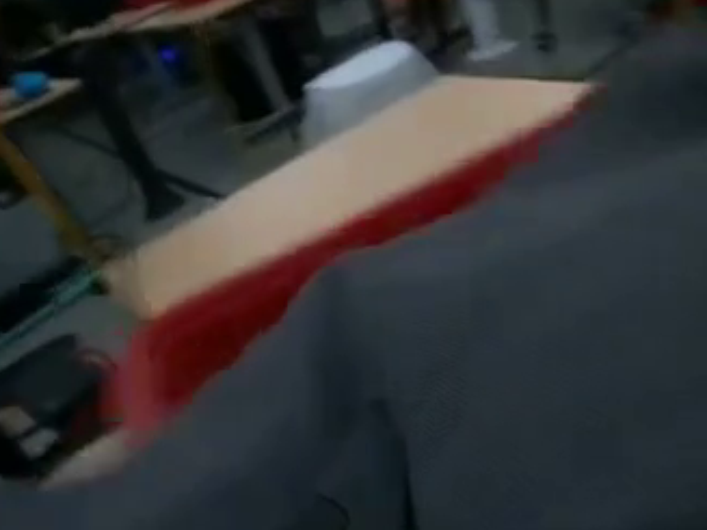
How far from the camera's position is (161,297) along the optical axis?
3.282 feet

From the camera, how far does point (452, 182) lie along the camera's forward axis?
479mm

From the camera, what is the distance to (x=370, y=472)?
80 millimetres

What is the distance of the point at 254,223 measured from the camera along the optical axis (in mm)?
1125

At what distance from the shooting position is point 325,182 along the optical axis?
3.911 feet

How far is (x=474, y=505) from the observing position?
7.6 cm

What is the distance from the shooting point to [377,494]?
0.074 meters

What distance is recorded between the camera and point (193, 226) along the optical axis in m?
1.206

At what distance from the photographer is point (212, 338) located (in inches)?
16.74
